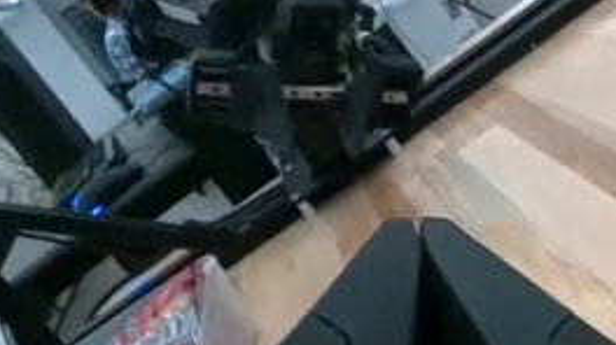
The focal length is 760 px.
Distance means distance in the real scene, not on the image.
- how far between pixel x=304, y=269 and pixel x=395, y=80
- roughly 218 mm
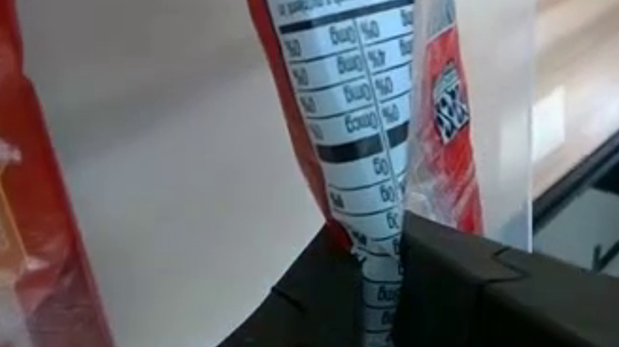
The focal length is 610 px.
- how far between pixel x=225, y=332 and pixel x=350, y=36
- roughly 157 mm
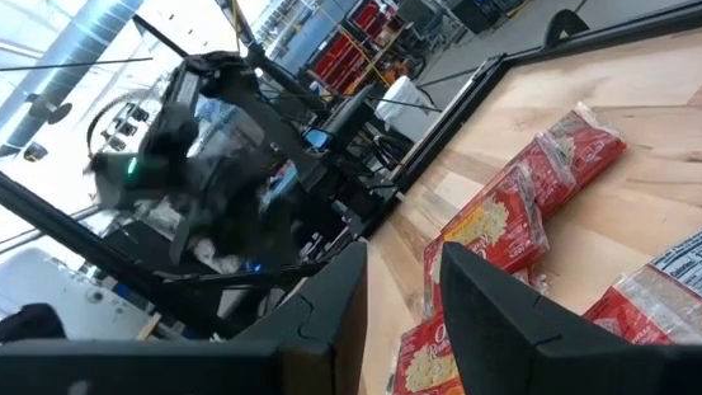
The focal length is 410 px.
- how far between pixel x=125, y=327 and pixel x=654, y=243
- roughly 4568 mm
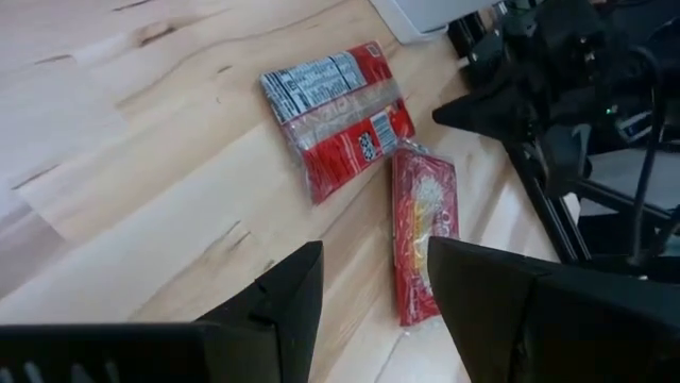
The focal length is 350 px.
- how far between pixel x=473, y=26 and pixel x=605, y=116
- roughly 292 mm
